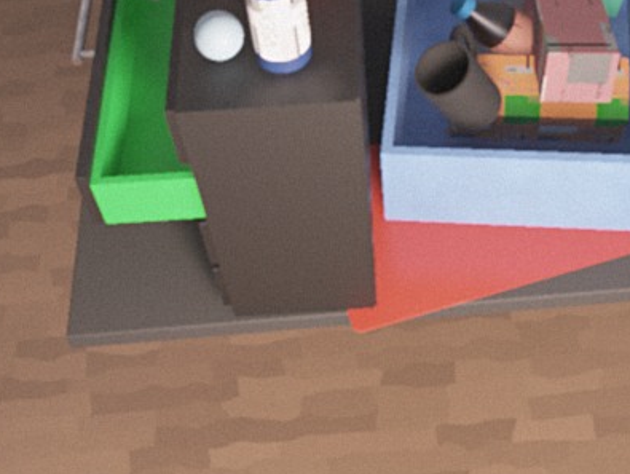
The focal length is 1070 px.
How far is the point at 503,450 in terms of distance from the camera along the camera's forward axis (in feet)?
5.731

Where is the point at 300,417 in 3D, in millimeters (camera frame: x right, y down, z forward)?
(-24, 304, 1814)

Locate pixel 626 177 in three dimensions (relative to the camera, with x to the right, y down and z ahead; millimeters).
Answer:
(328, -62, 1119)

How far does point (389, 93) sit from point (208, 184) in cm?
29.4

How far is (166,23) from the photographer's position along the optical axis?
1.199 m

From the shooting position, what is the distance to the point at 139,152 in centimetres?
109.4

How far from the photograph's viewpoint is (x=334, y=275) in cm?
111.2

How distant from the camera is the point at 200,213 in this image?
1.039m

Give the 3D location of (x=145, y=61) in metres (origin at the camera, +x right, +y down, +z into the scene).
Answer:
(-0.185, -0.192, 1.167)

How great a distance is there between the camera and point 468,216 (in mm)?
1210

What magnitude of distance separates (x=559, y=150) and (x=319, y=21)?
1.430 feet

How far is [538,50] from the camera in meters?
1.192

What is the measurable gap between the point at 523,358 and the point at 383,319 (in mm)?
745

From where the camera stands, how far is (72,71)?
232.8cm

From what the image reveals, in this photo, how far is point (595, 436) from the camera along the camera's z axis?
68.72 inches
